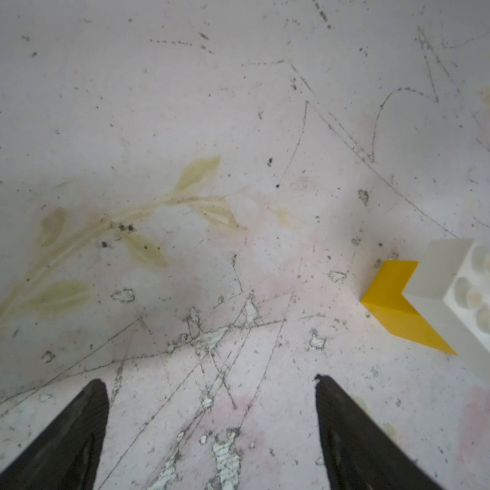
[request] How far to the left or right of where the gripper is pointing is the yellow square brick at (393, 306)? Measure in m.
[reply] 0.098 meters right
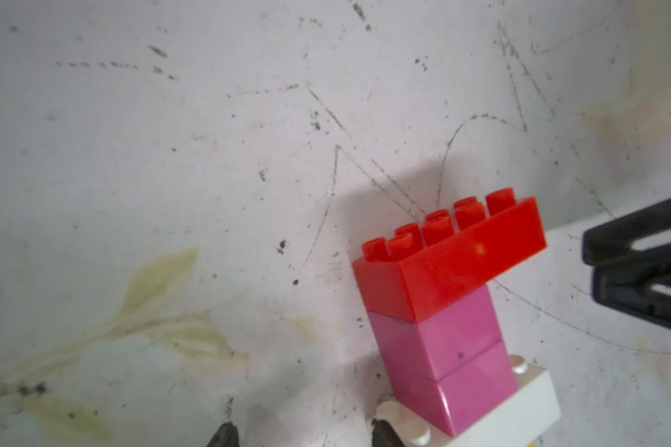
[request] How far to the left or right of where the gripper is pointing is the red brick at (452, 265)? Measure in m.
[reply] 0.048 meters right
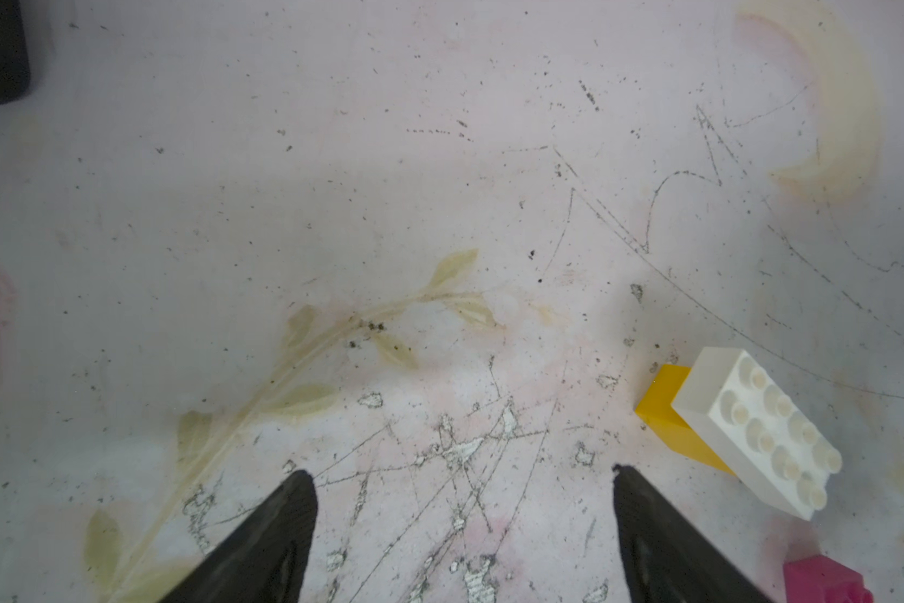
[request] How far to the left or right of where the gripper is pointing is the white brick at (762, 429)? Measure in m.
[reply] 0.118 meters right
